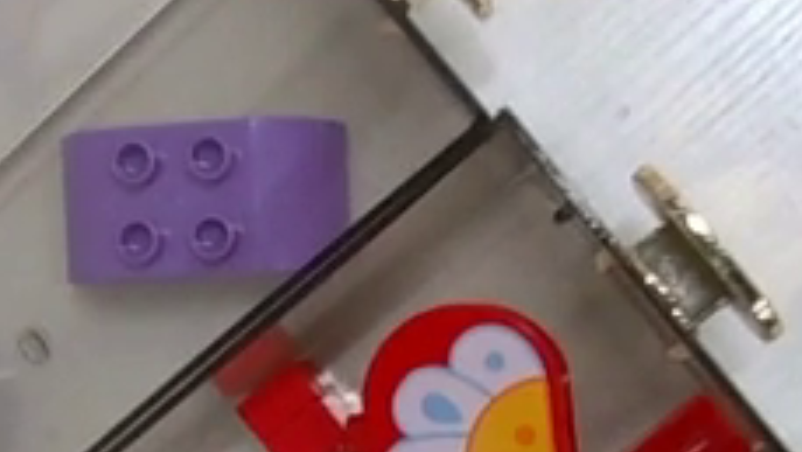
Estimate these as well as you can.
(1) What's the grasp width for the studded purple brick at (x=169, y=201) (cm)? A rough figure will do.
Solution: 3
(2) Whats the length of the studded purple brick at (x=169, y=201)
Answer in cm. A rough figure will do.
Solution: 6
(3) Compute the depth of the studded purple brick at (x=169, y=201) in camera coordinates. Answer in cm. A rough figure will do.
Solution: 29
